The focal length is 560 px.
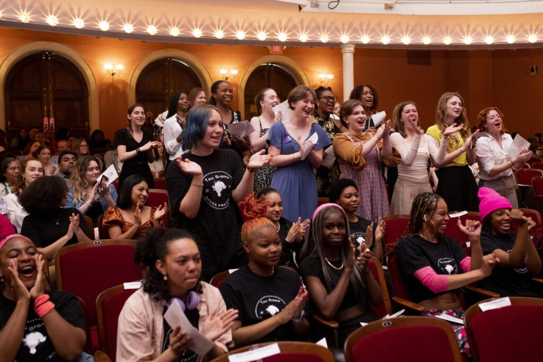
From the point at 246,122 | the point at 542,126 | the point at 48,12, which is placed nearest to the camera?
the point at 246,122

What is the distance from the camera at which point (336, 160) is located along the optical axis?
15.0 feet

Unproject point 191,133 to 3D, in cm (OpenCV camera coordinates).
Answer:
(-42, -25, 292)

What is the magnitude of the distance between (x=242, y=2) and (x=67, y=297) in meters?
7.70

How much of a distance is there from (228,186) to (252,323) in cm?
78

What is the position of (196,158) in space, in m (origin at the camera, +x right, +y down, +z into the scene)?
(-0.40, -0.12, 2.95)

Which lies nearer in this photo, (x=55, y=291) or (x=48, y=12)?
(x=55, y=291)

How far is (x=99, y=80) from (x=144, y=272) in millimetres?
9749

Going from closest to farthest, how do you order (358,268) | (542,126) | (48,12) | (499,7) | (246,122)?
(358,268) < (246,122) < (48,12) < (499,7) < (542,126)

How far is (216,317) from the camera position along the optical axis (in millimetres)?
2061

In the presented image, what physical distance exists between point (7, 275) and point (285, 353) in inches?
48.1

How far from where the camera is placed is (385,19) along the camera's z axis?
1043 centimetres

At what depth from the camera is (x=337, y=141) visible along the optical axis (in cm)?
440

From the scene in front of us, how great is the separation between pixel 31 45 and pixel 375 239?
31.2ft

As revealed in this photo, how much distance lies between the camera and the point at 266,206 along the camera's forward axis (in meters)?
3.06

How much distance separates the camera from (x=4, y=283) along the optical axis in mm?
2367

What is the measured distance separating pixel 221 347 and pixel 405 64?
13073 millimetres

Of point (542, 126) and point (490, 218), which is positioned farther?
point (542, 126)

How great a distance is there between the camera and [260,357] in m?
1.93

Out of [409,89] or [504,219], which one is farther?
[409,89]

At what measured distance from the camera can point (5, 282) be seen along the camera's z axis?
236 cm

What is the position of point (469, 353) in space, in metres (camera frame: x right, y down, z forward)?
(0.95, 0.83, 2.66)

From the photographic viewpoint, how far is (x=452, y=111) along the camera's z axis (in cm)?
471
